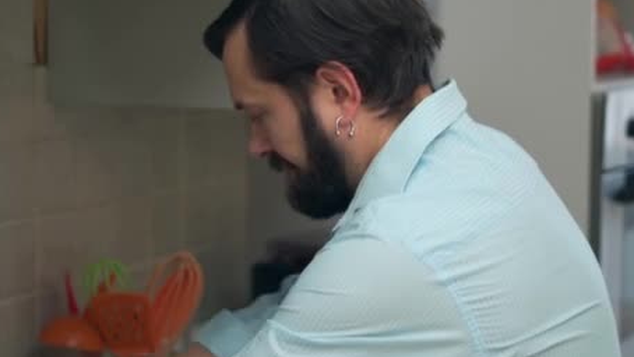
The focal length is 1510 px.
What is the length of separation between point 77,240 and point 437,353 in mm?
810

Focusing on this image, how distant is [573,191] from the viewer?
2.01 metres

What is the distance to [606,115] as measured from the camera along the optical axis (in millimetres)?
2011

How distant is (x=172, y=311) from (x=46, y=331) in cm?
16

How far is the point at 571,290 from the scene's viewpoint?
1348 millimetres

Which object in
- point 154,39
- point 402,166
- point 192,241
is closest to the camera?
point 402,166

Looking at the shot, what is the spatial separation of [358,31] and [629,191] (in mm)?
861

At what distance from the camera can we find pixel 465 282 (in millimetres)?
1257

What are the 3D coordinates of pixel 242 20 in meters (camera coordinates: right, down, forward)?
(-0.07, -0.14, 1.38)

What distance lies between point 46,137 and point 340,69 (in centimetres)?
64

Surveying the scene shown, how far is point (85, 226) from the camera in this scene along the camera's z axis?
1.96 m

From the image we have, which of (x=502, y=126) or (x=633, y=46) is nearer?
(x=502, y=126)

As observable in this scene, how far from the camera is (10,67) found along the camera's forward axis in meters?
1.80

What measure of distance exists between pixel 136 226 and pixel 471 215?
0.86 metres

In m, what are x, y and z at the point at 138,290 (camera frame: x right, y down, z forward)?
(-0.25, 0.16, 2.08)

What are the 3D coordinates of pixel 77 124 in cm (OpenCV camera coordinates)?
(-31, -7, 193)

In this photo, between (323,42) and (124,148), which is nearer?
(323,42)

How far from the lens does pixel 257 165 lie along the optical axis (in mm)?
2267

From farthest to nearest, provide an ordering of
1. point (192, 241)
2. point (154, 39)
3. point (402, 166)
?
1. point (192, 241)
2. point (154, 39)
3. point (402, 166)

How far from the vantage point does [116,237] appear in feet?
6.65

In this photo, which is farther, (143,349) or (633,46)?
(633,46)

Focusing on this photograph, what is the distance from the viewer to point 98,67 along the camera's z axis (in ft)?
6.07

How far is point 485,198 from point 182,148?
2.96 ft
